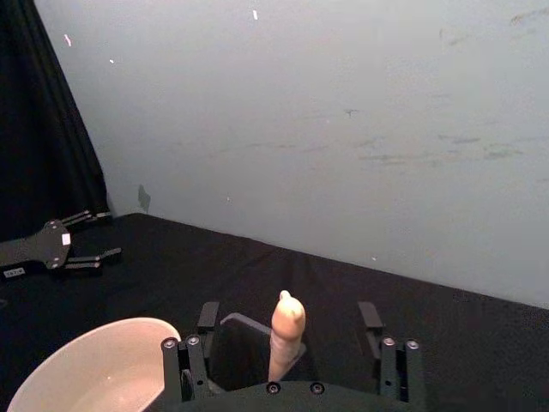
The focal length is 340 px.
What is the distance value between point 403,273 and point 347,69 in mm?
277

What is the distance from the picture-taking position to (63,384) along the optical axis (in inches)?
11.60

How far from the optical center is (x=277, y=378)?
0.184 m

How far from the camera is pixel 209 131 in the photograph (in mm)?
609

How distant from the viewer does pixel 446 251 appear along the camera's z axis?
0.408 meters

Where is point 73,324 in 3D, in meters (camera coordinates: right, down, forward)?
(-0.275, 0.163, 0.462)

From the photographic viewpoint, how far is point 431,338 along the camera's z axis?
1.117 ft

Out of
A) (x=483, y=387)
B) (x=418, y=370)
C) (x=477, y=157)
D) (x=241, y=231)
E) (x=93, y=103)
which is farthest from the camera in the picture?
(x=93, y=103)

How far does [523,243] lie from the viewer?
0.352 m

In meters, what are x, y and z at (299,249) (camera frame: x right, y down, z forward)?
(0.046, 0.072, 0.569)

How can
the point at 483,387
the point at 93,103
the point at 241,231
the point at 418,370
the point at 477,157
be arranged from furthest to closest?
the point at 93,103
the point at 241,231
the point at 477,157
the point at 483,387
the point at 418,370

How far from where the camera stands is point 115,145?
2.820ft

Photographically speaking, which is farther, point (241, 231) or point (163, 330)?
point (241, 231)

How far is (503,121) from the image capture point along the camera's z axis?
0.324 meters

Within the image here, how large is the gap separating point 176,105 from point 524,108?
1.778 feet

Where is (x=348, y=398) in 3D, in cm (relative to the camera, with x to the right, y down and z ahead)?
(2.2, 5.5, 9.6)

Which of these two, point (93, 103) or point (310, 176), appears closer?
point (310, 176)

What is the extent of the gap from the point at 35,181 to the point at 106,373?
0.806m

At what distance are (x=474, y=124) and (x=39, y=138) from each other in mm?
1021

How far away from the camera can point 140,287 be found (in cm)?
53.3

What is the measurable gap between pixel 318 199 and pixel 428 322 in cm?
22.1

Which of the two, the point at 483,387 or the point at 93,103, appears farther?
the point at 93,103

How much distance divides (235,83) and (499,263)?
0.431 m
